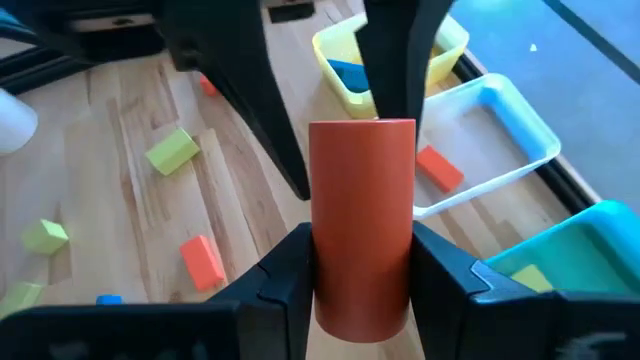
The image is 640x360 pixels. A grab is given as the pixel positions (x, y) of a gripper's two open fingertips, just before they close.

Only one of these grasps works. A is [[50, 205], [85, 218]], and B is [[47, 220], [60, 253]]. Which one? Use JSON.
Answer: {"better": "B", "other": "misses"}

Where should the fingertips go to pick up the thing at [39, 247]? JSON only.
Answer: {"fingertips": [[19, 247], [80, 232]]}

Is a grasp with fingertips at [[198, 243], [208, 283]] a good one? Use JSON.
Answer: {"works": false, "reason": "too_narrow"}

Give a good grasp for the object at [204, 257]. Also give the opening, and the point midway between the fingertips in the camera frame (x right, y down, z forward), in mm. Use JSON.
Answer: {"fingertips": [[183, 274], [222, 252]], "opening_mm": 53, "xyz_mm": [-151, 101, 395]}

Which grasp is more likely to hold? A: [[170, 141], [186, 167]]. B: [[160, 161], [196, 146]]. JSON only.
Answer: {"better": "A", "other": "too_narrow"}

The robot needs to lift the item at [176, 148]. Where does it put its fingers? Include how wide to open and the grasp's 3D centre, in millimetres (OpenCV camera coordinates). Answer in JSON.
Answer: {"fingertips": [[149, 171], [204, 140]], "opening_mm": 85, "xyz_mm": [-211, -36, 456]}

